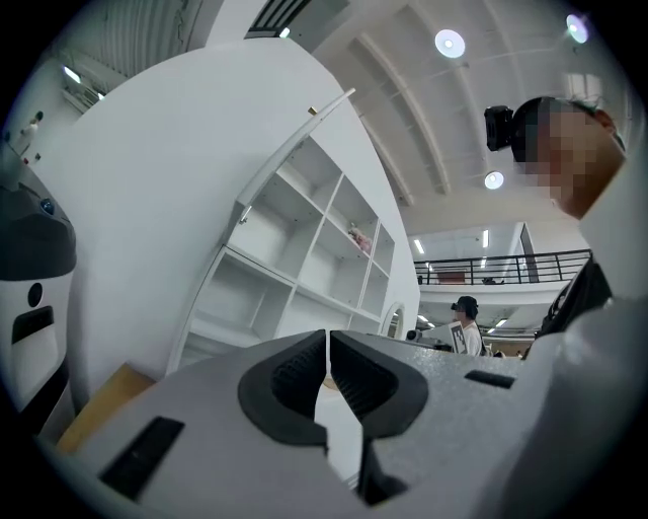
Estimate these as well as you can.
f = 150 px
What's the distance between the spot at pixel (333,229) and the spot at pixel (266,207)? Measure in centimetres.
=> approximately 35.0cm
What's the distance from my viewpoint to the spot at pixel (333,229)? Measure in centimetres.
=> approximately 72.7cm
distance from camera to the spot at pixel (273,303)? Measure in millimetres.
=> approximately 563mm
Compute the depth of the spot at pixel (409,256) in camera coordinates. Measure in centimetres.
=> approximately 209.9cm
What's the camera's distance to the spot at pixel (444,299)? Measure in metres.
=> approximately 3.313m
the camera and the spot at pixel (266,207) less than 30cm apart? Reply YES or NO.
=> NO
